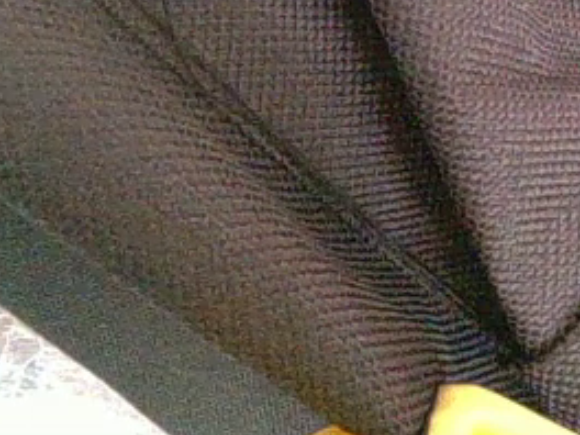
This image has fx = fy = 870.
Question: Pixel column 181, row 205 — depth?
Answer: 3.7 in

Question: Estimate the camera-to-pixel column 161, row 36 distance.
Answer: 4.1 in

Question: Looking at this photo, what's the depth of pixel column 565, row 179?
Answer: 4.6 in

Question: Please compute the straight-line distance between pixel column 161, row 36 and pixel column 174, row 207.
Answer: 1.0 in

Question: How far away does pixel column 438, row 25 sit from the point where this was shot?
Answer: 4.5 in

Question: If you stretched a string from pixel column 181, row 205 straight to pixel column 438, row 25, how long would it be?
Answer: 1.7 in

